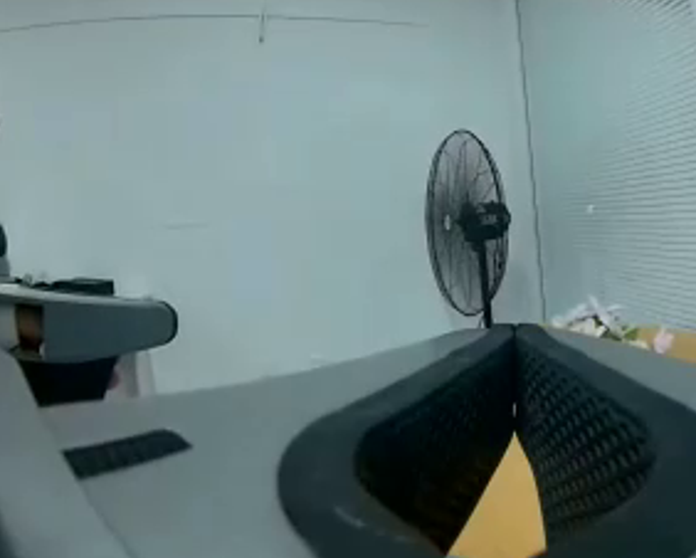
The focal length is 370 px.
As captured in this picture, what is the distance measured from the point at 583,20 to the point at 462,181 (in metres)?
0.836

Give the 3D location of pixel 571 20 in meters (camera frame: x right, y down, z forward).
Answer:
(0.808, -0.981, 1.021)

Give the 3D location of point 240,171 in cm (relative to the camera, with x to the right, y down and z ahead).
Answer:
(-54.6, -49.2, 190.9)

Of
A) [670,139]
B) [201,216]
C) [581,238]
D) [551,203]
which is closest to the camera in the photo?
[670,139]

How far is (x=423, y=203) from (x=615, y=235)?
99.5cm

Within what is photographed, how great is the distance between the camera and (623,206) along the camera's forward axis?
970 mm

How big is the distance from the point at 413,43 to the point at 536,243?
126.1cm

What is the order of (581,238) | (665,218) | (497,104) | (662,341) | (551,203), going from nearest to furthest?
(662,341), (665,218), (581,238), (551,203), (497,104)

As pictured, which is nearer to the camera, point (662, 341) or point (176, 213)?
point (662, 341)

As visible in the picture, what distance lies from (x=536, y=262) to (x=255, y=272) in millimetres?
1369

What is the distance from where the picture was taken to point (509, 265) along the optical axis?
5.743 ft

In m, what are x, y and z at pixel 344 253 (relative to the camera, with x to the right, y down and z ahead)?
(-0.019, -0.123, 1.927)

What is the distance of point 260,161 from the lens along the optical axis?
1.896 m

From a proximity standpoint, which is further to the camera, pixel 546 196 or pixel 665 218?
pixel 546 196

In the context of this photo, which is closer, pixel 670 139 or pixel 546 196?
pixel 670 139

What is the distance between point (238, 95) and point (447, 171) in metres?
1.157

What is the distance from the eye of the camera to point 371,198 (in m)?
1.872

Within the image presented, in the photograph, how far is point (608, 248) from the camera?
1.093 m

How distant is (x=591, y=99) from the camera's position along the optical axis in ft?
3.335

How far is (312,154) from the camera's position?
186.8 cm

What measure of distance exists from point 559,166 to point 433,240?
0.629m

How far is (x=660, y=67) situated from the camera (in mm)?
658

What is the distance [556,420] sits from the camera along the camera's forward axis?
0.279ft
